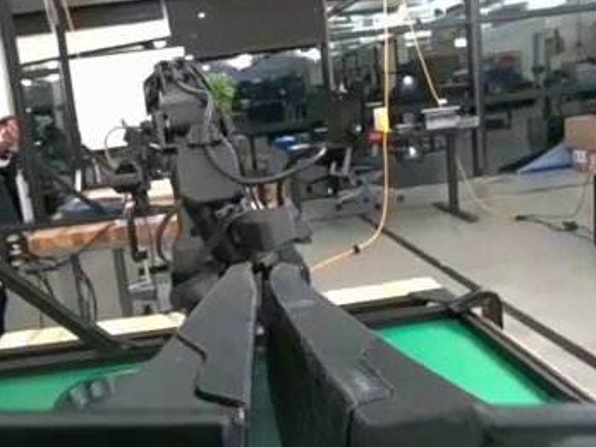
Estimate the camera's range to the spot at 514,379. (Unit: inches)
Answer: 28 inches
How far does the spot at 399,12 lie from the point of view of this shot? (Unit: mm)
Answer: 5098 millimeters
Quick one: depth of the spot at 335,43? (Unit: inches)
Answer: 198 inches
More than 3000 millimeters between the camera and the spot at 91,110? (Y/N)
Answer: Y
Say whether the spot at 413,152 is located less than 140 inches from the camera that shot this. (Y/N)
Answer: N
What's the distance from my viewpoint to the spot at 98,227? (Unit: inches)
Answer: 73 inches
